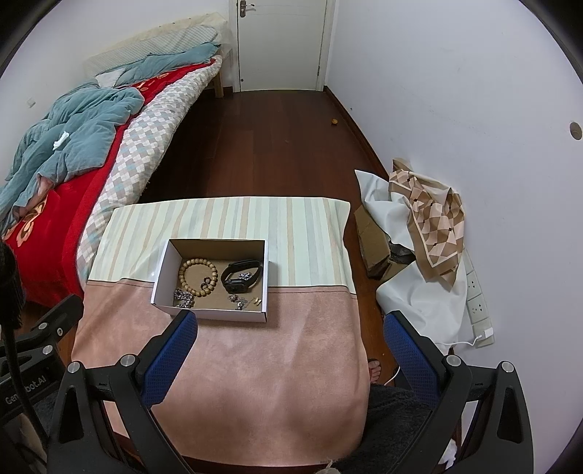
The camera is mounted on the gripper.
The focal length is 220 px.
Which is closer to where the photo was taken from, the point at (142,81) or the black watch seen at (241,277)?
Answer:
the black watch seen at (241,277)
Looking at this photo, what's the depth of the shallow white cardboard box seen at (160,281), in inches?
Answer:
Roughly 12.5 in.
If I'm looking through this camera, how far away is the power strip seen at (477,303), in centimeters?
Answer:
It's about 55.4 cm away.
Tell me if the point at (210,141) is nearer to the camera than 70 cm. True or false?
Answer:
False.
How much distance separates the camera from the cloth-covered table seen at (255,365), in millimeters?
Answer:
I'd say 321 mm.
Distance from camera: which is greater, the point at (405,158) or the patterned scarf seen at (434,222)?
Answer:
The point at (405,158), by depth.
